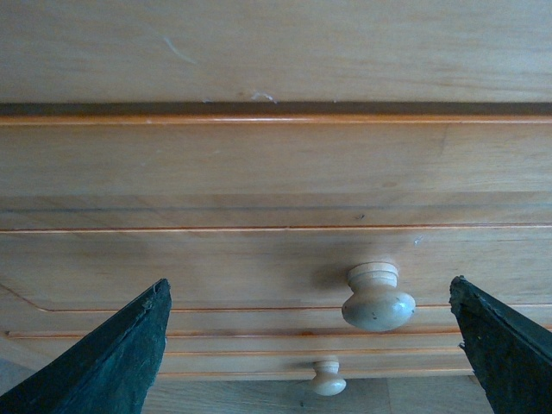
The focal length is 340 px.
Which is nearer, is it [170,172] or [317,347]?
[170,172]

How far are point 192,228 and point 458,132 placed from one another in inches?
2.80

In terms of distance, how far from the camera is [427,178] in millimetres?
83

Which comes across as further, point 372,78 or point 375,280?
point 375,280

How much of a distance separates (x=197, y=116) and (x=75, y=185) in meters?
0.037

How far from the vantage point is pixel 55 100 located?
0.211 ft

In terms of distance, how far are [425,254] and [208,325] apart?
11.1 centimetres

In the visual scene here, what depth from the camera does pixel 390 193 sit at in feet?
0.286

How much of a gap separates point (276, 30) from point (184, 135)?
28 mm

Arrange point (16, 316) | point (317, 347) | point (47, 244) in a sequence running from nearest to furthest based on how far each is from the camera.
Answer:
point (47, 244), point (16, 316), point (317, 347)

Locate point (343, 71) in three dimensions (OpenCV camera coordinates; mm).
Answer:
(12, -25, 61)

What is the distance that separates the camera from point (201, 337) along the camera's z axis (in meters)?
0.190

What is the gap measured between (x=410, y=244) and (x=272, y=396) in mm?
360

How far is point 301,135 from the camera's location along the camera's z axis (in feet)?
0.236

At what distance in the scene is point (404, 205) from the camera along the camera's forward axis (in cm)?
9.2

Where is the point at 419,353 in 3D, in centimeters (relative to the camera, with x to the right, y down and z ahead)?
(9.7, 9.7, 23.2)

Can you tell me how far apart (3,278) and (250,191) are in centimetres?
10.4

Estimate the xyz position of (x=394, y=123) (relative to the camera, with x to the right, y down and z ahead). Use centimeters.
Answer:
(2.4, -1.8, 7.0)

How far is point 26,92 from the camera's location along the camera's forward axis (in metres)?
0.063

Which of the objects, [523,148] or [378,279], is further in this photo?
[378,279]

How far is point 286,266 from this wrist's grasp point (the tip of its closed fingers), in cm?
1.9

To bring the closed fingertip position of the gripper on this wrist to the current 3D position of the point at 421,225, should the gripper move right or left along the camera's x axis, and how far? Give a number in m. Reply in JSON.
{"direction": "right", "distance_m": 0.034}

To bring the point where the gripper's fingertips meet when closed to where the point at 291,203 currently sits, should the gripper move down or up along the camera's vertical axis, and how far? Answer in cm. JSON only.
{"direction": "up", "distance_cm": 2.4}

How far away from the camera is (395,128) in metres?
0.071

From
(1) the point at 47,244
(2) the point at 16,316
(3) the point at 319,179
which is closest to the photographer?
(3) the point at 319,179

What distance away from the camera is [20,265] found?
0.374 ft

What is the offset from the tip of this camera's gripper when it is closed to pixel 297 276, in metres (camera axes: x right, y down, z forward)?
(0.000, 0.001, 0.025)
